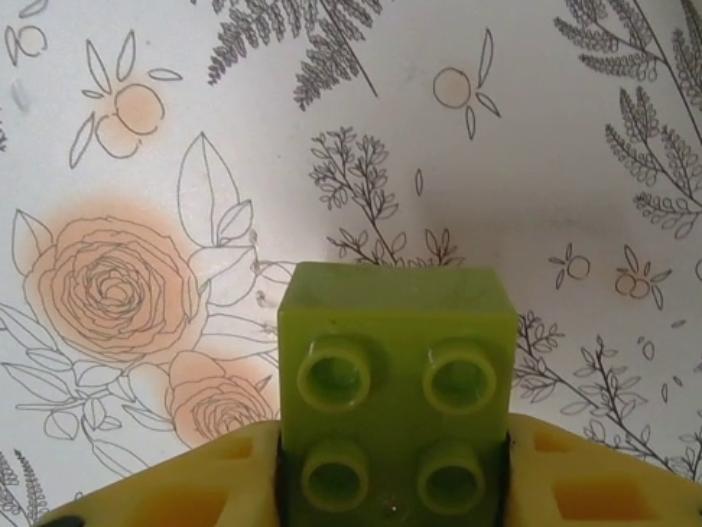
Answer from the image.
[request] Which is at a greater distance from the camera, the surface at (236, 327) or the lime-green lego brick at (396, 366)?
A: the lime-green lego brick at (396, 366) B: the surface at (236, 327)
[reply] B: the surface at (236, 327)
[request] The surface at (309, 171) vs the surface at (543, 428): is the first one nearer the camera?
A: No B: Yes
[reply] A: No
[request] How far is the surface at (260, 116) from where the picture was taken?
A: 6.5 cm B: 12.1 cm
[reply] B: 12.1 cm
